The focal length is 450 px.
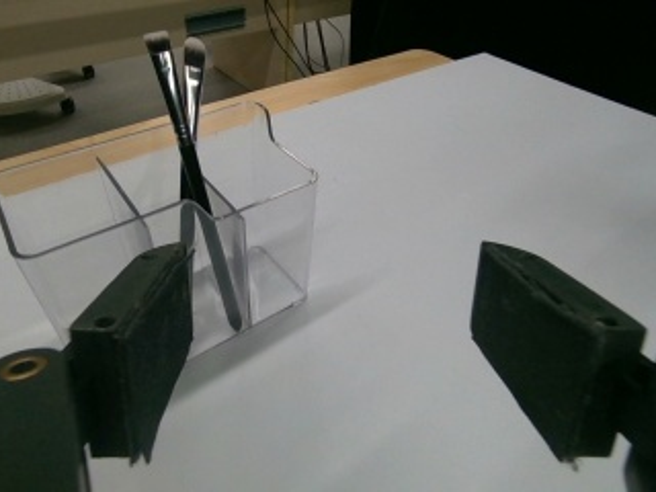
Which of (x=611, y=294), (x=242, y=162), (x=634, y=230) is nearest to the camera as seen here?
(x=242, y=162)

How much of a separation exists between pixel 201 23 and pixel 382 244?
53.51 inches

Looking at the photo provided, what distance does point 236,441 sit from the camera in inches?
7.87

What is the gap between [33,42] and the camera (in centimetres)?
110.8

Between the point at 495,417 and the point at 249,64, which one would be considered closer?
the point at 495,417

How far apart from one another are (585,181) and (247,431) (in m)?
0.337

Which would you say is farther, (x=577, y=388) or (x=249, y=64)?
(x=249, y=64)

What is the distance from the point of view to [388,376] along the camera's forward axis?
0.233 meters

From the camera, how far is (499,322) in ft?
0.318

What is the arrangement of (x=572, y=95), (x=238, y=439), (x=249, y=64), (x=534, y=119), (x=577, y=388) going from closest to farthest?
(x=577, y=388), (x=238, y=439), (x=534, y=119), (x=572, y=95), (x=249, y=64)

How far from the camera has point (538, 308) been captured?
84mm

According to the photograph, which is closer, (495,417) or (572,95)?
(495,417)

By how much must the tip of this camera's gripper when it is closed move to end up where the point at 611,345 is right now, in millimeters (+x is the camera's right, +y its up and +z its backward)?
(44, -8, 43)

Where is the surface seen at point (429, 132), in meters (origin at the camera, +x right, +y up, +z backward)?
(0.095, 0.108, -0.432)

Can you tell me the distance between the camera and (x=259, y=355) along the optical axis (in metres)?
0.234

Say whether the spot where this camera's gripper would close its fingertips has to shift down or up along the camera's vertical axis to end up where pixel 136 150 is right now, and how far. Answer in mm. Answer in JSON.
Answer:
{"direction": "up", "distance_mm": 52}

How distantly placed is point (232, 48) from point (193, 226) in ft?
6.269

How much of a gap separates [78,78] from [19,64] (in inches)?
32.31

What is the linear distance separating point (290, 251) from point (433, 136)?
254 mm

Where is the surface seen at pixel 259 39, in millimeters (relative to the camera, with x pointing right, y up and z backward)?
(-263, 784, -1672)

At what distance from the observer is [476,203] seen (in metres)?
0.352

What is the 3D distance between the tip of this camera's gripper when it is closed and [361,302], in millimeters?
158

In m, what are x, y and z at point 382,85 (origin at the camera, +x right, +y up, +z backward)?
(0.060, 0.180, -0.506)

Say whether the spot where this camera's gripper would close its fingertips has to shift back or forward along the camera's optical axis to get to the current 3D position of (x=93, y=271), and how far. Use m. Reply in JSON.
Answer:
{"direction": "forward", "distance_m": 0.042}

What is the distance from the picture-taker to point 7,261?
267 mm

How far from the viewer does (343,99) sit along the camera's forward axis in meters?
0.473

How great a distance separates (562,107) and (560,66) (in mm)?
885
